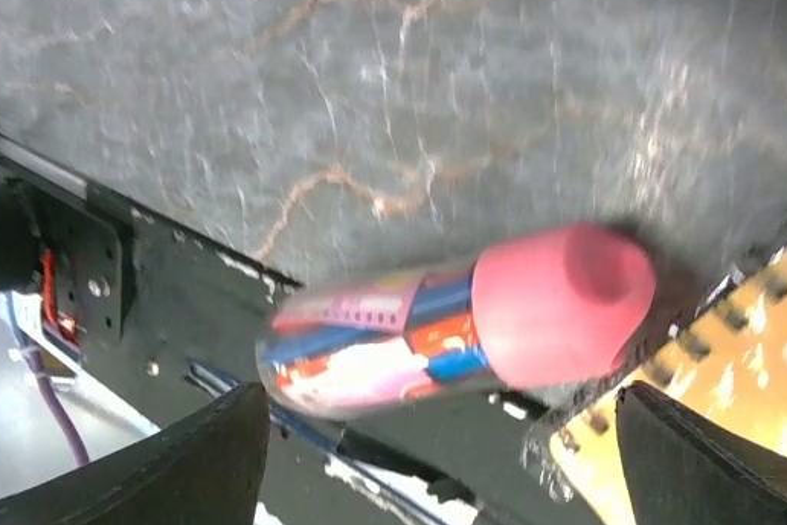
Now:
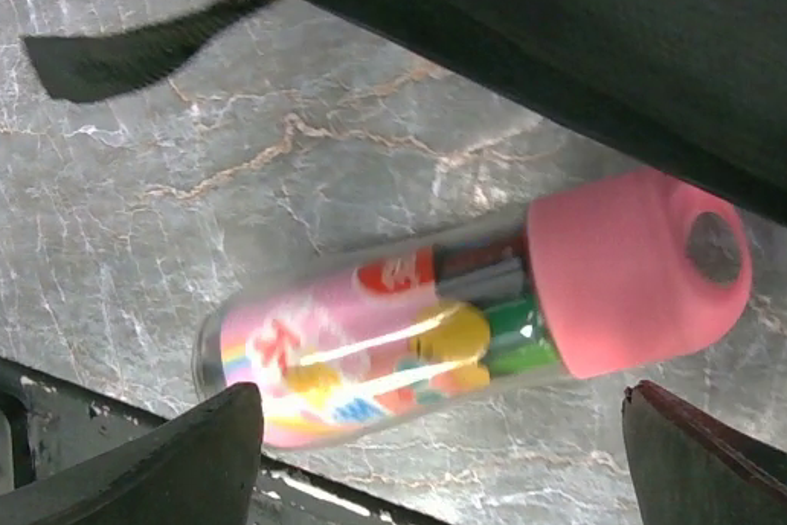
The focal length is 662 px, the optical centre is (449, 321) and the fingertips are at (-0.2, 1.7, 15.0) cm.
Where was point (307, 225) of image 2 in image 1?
[316, 75]
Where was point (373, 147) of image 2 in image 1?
[361, 3]
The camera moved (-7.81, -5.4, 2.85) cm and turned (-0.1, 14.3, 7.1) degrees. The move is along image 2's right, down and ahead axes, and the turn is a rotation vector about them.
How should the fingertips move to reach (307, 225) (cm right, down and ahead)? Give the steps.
Same point in image 1: (316, 75)
Lens distortion: small
Without the rotation = (316, 75) rotated by (0.1, -14.3, -7.1) degrees = (97, 81)
Parallax in x = 97 - 307 = -210 px
Pixels from centre = 97 - 449 = -352 px
Depth = (focal length * move right - pixels from centre * move ahead) / parallax = (662 * (-7.81) - (-352) * 2.85) / (-210) = (-5170.22 - (-1003.2)) / (-210) = -4167.02 / (-210) = 19.8 cm
Right of the camera = (x - centre x) * depth / focal length = (307 - 449) * 19.8 / 662 = -4.2 cm
Down from the camera = (y - centre y) * depth / focal length = (225 - 321) * 19.8 / 662 = -2.9 cm
Offset = (right, down, depth) - fingertips = (-4.2, -2.9, 19.8) - (-0.2, 1.7, 15.0) = (-4.0, -4.6, 4.8) cm
Between the fingers? no
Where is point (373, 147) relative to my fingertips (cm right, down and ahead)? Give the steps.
Same point in image 1: (361, 3)
Lens distortion: small
Without the rotation = (361, 3) rotated by (0.1, -14.3, -7.1) degrees = (140, 2)
Parallax in x = 140 - 373 = -233 px
Pixels from centre = 140 - 449 = -309 px
Depth = (focal length * move right - pixels from centre * move ahead) / parallax = (662 * (-7.81) - (-309) * 2.85) / (-233) = (-5170.22 - (-880.65)) / (-233) = -4289.57 / (-233) = 18.4 cm
Right of the camera = (x - centre x) * depth / focal length = (373 - 449) * 18.4 / 662 = -2.1 cm
Down from the camera = (y - centre y) * depth / focal length = (147 - 321) * 18.4 / 662 = -4.8 cm
Offset = (right, down, depth) - fingertips = (-2.1, -4.8, 18.4) - (-0.2, 1.7, 15.0) = (-1.9, -6.5, 3.4) cm
Between the fingers? no
